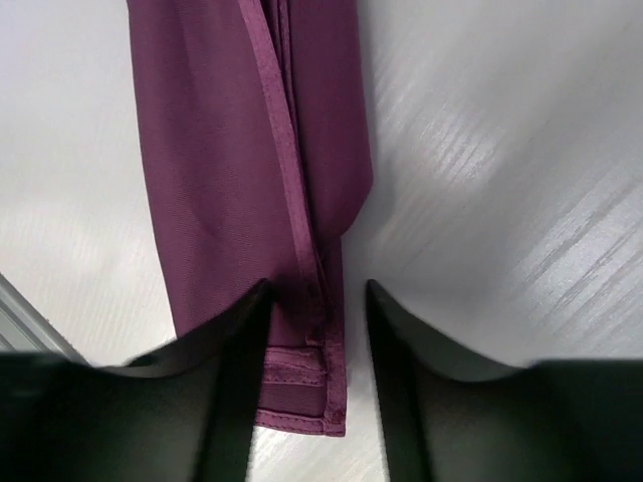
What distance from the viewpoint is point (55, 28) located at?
18.8cm

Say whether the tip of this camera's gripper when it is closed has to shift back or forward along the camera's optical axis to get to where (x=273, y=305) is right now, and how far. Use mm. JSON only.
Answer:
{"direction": "back", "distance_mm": 34}

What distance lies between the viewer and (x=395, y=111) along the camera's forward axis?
0.432 ft

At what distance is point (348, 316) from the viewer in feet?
0.503

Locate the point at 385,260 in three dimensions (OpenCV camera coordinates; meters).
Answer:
(0.023, 0.007, 0.146)

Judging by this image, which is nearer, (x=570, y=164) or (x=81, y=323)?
(x=570, y=164)

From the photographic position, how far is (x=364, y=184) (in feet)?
0.437

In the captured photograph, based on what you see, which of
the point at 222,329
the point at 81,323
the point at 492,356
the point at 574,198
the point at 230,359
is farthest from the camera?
the point at 81,323

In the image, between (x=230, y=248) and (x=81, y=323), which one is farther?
(x=81, y=323)

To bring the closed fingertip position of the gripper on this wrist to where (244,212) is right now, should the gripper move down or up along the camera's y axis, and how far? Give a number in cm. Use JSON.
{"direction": "up", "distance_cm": 2.8}

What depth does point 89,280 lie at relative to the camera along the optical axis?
8.84 inches

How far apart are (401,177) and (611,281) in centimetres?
7.1

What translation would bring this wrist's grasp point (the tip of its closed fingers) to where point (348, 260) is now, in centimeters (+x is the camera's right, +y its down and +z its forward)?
(1.2, -1.0, 0.3)

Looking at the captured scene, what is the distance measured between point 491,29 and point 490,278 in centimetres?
7.7

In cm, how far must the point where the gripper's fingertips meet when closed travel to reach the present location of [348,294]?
1.4

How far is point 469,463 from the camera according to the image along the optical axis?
3.2 cm

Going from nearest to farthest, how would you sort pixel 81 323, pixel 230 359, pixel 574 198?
pixel 230 359 → pixel 574 198 → pixel 81 323

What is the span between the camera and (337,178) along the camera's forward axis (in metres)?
0.129

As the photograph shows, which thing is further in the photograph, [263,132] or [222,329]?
[263,132]

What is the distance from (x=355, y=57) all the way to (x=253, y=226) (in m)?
0.067

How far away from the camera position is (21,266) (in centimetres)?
25.1

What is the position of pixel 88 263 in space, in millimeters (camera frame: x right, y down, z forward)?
(-133, 13, 221)

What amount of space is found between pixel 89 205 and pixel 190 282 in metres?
0.096

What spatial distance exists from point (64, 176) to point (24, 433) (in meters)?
0.222

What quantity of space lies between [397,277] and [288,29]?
0.299 feet

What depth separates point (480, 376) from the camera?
0.106 ft

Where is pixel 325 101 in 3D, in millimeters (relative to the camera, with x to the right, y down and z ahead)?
(1, -44, 125)
